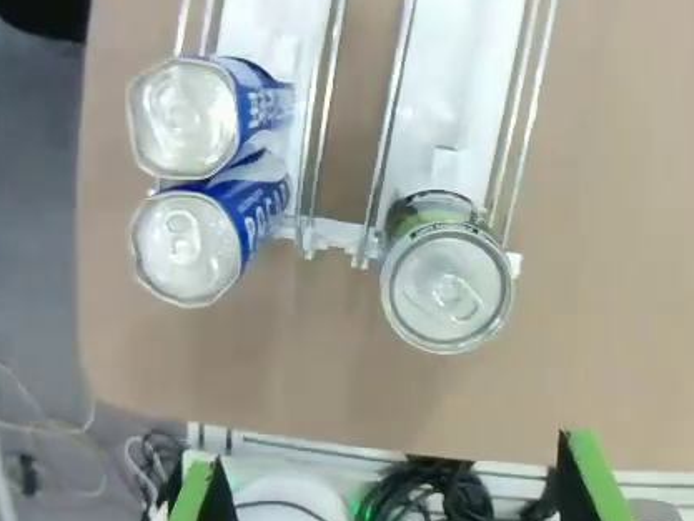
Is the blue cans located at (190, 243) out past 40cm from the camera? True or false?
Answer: False.
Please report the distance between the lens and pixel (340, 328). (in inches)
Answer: 16.1in.
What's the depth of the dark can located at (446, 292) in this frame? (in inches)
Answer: 9.5in.
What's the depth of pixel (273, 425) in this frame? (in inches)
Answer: 17.1in.
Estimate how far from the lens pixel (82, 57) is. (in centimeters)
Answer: 124.6cm.
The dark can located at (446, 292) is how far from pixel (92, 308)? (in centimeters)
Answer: 29.1cm.
